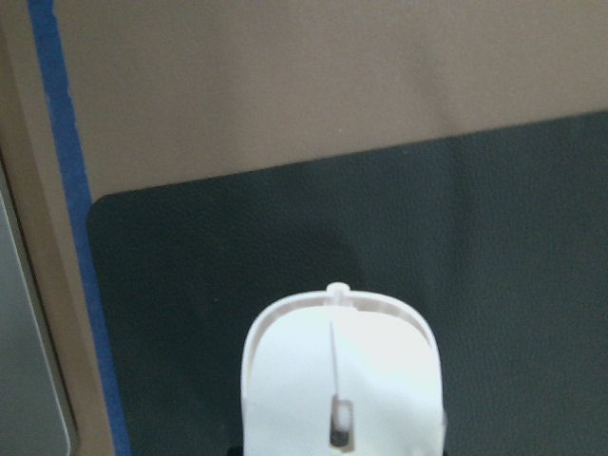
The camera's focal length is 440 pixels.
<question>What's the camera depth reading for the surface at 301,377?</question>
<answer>13.9 centimeters.</answer>
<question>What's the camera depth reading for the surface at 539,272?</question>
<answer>16.0 centimeters.</answer>
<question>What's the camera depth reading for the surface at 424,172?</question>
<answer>16.0 centimeters.</answer>
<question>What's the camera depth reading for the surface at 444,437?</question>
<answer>16.4 centimeters.</answer>
